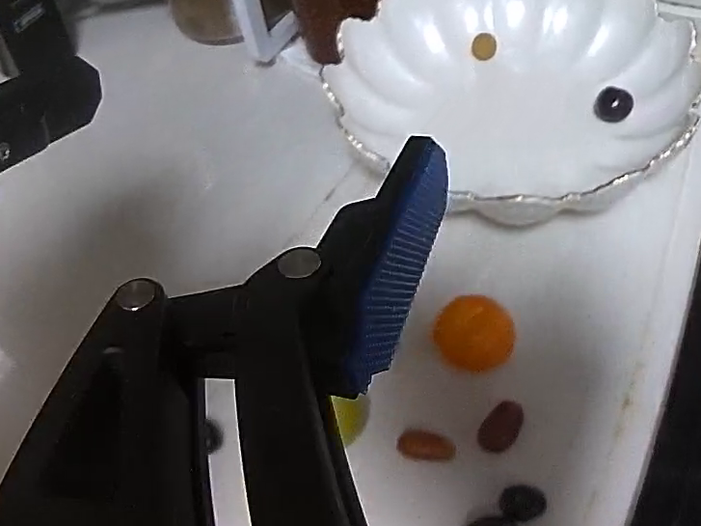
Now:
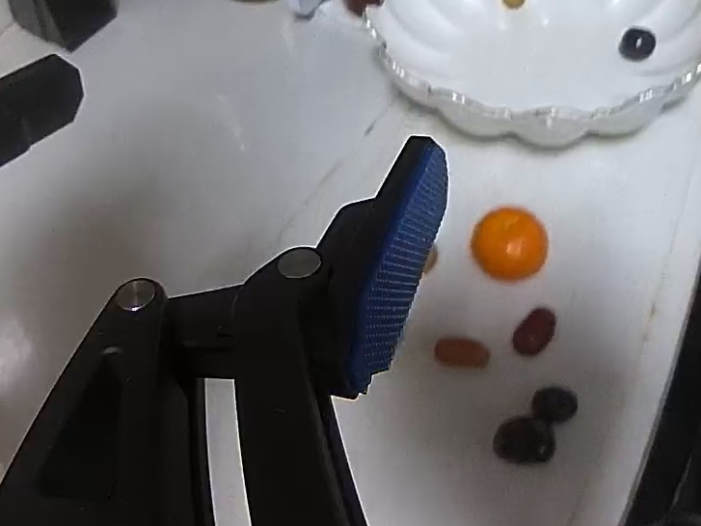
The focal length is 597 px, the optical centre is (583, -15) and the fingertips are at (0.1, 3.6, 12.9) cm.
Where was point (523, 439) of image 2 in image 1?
out of view
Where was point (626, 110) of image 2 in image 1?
[599, 192]
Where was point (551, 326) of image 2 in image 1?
[518, 422]
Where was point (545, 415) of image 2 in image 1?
[512, 515]
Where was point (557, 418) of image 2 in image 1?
[525, 517]
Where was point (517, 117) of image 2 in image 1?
[480, 199]
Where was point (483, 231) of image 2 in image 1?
[446, 320]
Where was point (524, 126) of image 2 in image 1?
[488, 207]
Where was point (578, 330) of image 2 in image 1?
[547, 421]
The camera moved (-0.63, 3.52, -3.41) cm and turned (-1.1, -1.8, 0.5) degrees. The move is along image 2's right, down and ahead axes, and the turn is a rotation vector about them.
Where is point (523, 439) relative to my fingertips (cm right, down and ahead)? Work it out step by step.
Match in image 1: out of view, so can't triangulate
Depth by eye: about 21.6 cm
Right of the camera: about -2.8 cm
Down from the camera: about 20.9 cm
From the fingertips = (right, down, depth) - fingertips = (-2.8, 20.9, 21.6) - (0.1, 3.6, 12.9) = (-2.9, 17.3, 8.7) cm
Between the fingers? no
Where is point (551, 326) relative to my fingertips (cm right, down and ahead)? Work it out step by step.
Match in image 1: (518, 422)
Lens distortion: too large to triangulate
Depth by eye: about 28.3 cm
Right of the camera: about -1.7 cm
Down from the camera: about 18.3 cm
From the fingertips = (right, down, depth) - fingertips = (-1.7, 18.3, 28.3) - (0.1, 3.6, 12.9) = (-1.8, 14.7, 15.4) cm
Between the fingers? no
